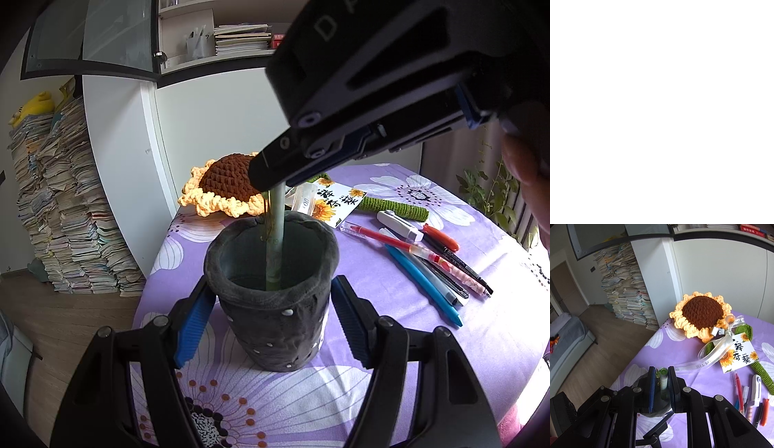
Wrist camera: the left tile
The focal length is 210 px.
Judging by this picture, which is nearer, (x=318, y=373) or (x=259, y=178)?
(x=259, y=178)

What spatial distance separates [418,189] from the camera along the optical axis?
1.215 ft

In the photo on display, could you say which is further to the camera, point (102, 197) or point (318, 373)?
point (102, 197)

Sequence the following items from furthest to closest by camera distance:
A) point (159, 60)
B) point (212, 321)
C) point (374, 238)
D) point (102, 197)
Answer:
point (102, 197)
point (159, 60)
point (374, 238)
point (212, 321)

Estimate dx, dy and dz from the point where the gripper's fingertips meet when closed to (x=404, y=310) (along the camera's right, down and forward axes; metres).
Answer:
(0.119, 0.044, 0.028)

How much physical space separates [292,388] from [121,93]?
2.429ft

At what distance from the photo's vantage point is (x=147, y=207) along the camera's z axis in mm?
601

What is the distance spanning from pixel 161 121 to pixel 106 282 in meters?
0.852

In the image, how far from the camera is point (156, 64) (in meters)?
0.429

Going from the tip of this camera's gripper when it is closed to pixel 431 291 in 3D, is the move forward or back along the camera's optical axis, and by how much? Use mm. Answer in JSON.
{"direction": "forward", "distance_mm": 31}

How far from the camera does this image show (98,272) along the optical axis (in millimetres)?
764

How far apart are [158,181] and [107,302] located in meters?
0.763

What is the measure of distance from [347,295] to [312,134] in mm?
74

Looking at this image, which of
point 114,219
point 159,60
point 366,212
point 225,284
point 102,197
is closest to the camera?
point 225,284

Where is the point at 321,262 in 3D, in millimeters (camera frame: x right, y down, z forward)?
(21, 17, 94)

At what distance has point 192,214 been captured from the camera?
1.167ft

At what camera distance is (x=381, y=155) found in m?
0.744

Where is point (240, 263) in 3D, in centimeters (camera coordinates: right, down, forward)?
(-2.2, 2.3, 12.6)

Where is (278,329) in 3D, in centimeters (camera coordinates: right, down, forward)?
(0.1, 4.9, 9.0)

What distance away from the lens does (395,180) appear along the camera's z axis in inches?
16.68

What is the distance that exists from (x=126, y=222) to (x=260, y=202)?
0.584 m

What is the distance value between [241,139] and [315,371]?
2.096 ft

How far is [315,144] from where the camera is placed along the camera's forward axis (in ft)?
0.212

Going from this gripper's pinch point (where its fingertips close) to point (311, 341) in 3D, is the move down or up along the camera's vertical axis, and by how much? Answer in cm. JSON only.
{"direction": "down", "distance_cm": 3.3}

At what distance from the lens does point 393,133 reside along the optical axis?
0.278 feet

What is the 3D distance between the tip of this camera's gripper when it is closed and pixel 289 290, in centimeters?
4.9

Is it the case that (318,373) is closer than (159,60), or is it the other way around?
(318,373)
